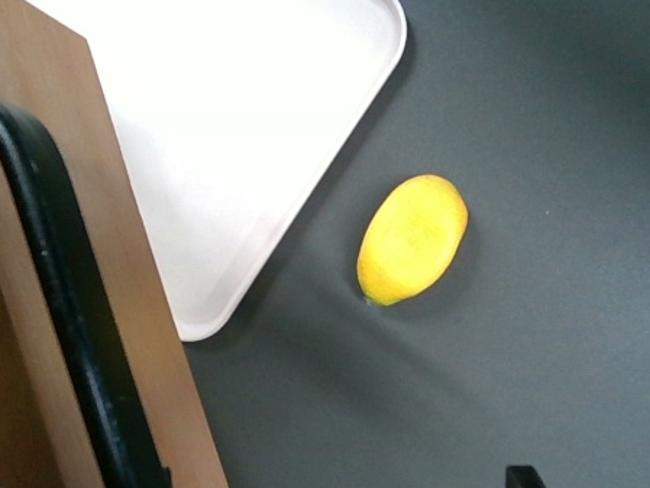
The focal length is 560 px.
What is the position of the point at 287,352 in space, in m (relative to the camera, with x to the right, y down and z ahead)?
(-0.026, 0.075, 0.385)

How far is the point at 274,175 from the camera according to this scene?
384 mm

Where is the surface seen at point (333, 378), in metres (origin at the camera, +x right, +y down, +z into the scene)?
(0.006, 0.093, 0.379)

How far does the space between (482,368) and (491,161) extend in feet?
0.45

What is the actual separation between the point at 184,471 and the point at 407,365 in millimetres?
208

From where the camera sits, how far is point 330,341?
0.38 meters

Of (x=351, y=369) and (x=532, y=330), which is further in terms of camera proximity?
(x=351, y=369)

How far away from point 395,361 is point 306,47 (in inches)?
8.55

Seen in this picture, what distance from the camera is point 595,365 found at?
343 millimetres

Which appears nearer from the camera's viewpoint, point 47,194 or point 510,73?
point 47,194

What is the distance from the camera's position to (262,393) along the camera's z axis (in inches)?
15.33

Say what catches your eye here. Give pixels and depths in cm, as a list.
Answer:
- handle bar (58, 299): 11.5 cm

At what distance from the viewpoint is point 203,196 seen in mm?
394

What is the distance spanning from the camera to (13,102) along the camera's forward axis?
17.8 cm

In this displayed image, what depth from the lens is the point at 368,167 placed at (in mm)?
373

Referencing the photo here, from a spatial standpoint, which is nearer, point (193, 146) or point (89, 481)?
point (89, 481)

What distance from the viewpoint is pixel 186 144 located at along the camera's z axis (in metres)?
0.40

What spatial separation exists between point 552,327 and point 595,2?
0.21m
